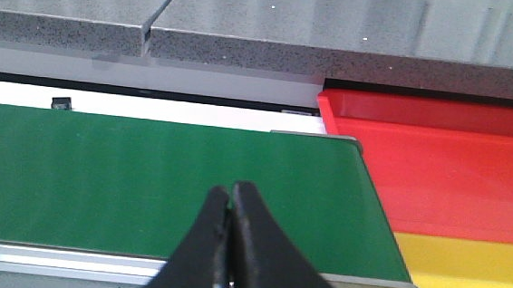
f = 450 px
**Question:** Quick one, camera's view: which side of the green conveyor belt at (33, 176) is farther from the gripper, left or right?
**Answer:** Left

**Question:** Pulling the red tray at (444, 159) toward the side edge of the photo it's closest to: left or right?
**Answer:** Right

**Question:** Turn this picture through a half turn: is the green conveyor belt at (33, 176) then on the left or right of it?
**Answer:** Right

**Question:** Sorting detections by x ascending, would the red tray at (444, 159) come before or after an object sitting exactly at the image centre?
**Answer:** After

